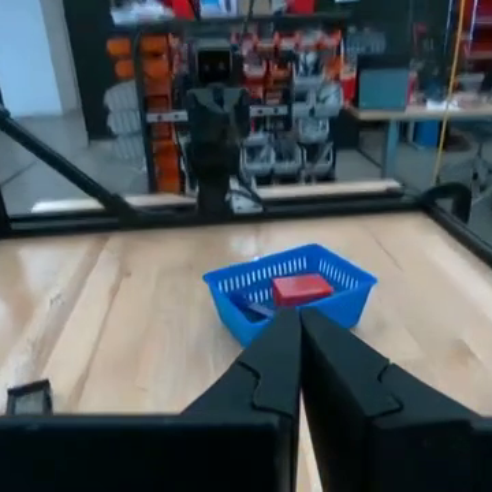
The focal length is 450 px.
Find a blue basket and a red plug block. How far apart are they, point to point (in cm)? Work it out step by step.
Blue basket: at (243, 279), depth ~ 49.1 cm
Red plug block: at (298, 289), depth ~ 46.3 cm
Gap across the image ~ 5.8 cm
Depth gap = 49.1 - 46.3 = 2.8 cm
Distance = sqrt(gap across the image**2 + depth gap**2) = sqrt(5.8**2 + 2.8**2) = 6.4 cm
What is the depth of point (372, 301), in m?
0.52
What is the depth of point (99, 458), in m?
0.04
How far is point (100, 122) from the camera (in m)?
3.54
